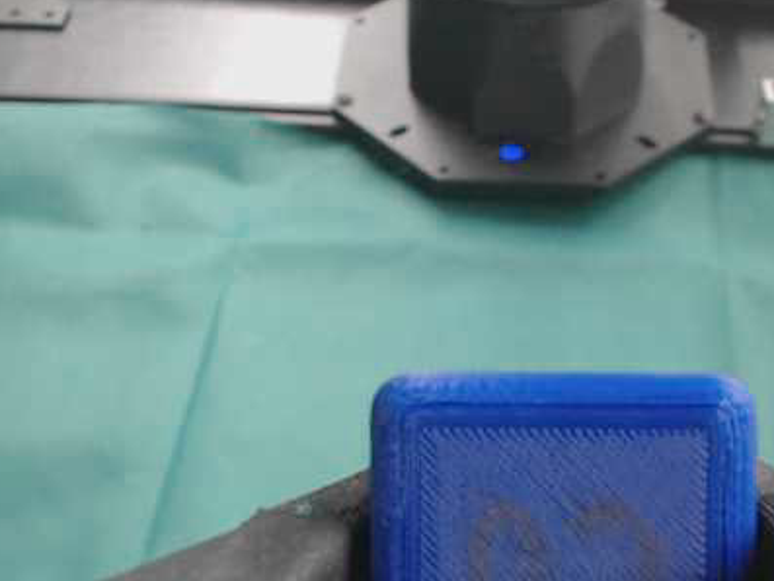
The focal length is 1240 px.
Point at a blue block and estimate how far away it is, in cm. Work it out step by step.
Position in the image: (564, 542)
Endpoints: (375, 557), (751, 557)
Size in the image = 751 - 375 = 376 px
Actual size ≈ 4.2 cm
Depth = focal length · actual size / size in the image = 1240 · 4.2 / 376 = 13.9 cm
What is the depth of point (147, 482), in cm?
49.7
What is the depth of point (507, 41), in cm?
58.3
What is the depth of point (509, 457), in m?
0.137
